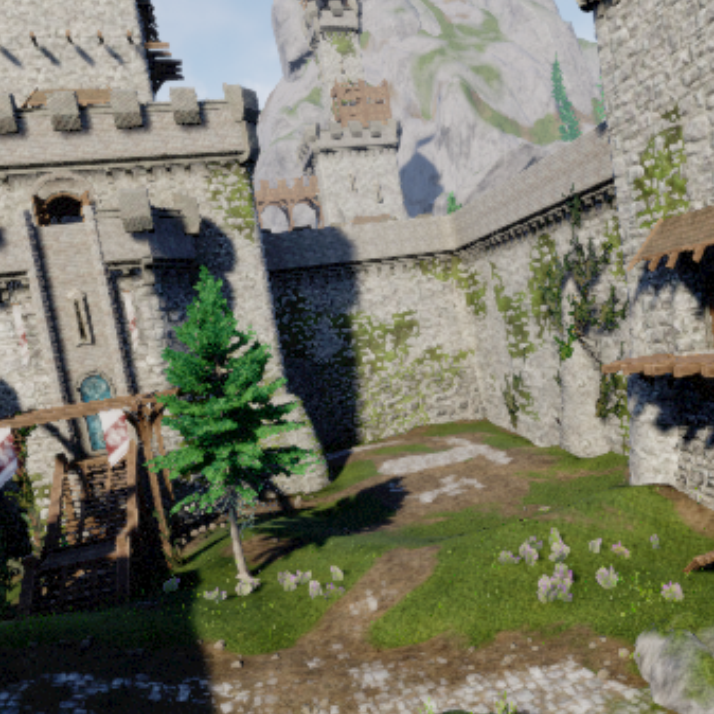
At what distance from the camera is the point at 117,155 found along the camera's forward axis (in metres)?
38.9

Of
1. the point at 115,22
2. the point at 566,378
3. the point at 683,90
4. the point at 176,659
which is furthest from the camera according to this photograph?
the point at 115,22

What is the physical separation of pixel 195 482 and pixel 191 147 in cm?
1847

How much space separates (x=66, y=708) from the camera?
631 inches

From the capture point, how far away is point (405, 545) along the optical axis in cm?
2547

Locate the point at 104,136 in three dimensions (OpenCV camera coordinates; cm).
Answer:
(-1317, -1163, 3880)

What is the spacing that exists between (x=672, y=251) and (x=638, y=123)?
17.8 feet

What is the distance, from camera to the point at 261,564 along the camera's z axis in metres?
26.6

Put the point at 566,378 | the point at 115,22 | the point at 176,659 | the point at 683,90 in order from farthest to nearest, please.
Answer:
the point at 115,22
the point at 566,378
the point at 683,90
the point at 176,659

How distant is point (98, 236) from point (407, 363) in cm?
2366

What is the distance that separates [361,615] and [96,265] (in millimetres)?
23028

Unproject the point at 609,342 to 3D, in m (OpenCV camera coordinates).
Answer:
(13.05, -0.72, 33.67)

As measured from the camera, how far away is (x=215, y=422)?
24.6 metres

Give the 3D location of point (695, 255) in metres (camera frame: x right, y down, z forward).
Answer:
(11.13, -3.31, 21.24)

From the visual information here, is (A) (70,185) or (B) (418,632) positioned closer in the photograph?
(B) (418,632)

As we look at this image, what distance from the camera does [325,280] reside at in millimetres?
49686

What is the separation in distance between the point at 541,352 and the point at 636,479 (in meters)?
15.4

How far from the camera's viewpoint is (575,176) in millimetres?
33769

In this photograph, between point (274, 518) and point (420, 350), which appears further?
point (420, 350)

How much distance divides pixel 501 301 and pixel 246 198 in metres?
17.7

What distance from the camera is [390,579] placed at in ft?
72.4

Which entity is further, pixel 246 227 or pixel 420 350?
pixel 420 350

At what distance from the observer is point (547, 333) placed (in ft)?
131
